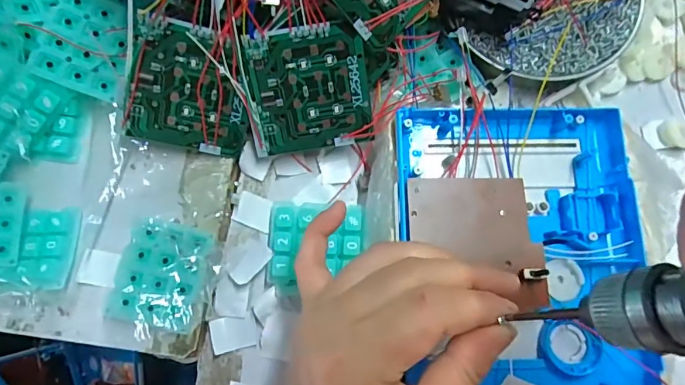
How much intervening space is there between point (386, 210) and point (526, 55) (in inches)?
5.76

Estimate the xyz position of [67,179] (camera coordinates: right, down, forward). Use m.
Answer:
(-0.173, -0.008, 0.283)

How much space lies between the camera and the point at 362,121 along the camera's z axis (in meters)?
0.275

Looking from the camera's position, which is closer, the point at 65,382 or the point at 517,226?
the point at 517,226

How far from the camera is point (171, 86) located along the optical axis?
0.851 feet

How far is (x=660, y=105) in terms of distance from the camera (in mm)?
314

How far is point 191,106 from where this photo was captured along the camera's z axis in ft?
0.876

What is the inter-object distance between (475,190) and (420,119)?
5.3cm

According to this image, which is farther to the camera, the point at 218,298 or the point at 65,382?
the point at 65,382

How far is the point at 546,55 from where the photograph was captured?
302 mm

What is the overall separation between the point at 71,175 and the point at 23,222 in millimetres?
38

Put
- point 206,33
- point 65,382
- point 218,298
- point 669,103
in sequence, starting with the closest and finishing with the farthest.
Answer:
point 206,33
point 218,298
point 669,103
point 65,382

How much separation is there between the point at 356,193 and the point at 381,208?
3.6 centimetres

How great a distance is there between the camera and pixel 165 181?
0.931 ft

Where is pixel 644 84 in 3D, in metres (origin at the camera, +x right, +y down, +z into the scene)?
(0.211, -0.076, 0.315)

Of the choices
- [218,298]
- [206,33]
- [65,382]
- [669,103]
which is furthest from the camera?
[65,382]

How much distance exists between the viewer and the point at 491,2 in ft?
0.888

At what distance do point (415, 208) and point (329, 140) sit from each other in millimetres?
70

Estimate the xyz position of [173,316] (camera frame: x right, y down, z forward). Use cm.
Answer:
(-9.8, 7.1, 26.0)

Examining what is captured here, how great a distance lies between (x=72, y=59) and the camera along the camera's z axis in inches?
10.60

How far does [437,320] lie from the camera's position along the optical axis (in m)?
0.169

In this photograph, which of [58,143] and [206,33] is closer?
[206,33]

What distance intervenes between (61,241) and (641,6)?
398 mm
